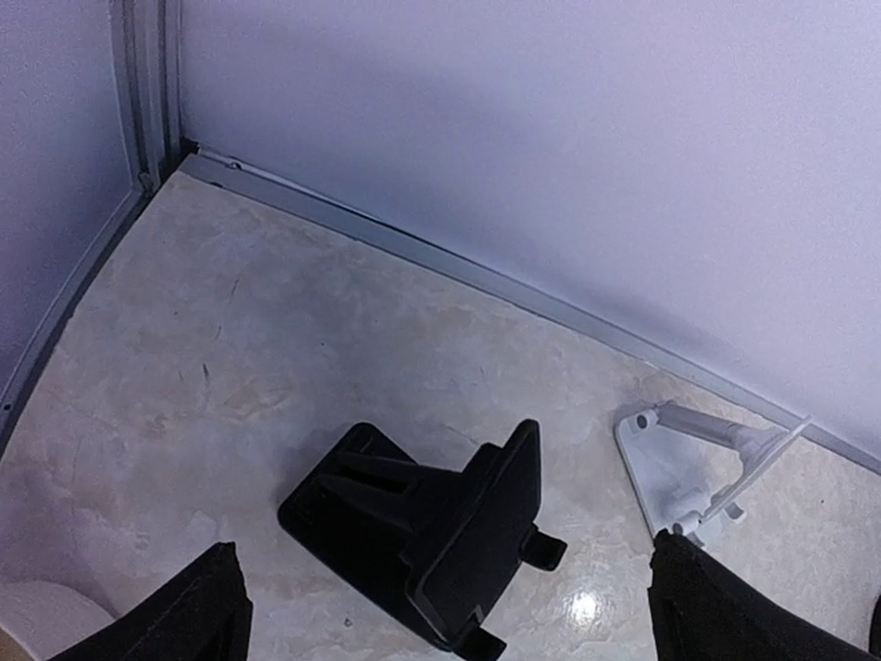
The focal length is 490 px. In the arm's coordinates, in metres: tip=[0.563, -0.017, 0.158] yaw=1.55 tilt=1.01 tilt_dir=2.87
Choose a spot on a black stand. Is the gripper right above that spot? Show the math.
Black stand: pixel (430, 543)
Spot straight below the gripper: (405, 574)
Error right in the image ≈ 0.009 m
Error up in the image ≈ 0.009 m
Image right, in the arm's axes = (cos(yaw), sin(yaw)) = (cos(1.55), sin(1.55)) = (0.021, 1.000)
Image up, in the arm's axes = (-sin(yaw), cos(yaw)) = (-1.000, 0.021)
Move = error right * image right + error up * image up = 0.009 * (0.021, 1.000) + 0.009 * (-1.000, 0.021) = (-0.009, 0.009) m
Target = tip + move = (0.563, -0.017) + (-0.009, 0.009) = (0.554, -0.008) m
Length of the move = sqrt((-0.009)^2 + 0.009^2) = 0.013 m
Lined up (within 0.02 m)? 0.013 < 0.02, so yes
